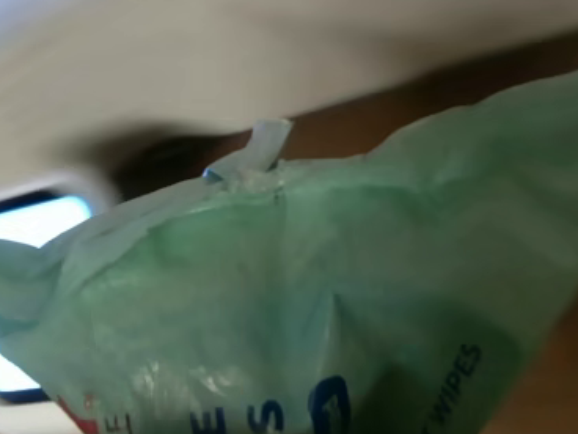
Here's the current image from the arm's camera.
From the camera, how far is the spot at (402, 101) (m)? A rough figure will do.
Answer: About 0.26m.
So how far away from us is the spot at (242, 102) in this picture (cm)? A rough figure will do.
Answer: The depth is 26cm.
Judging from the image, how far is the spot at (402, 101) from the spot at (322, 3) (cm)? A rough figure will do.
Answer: roughly 8cm
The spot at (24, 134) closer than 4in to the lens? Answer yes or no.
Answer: no
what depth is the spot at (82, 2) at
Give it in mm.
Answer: The spot at (82, 2) sits about 185mm away.
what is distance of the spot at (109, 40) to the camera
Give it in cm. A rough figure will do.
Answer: It's about 21cm away.
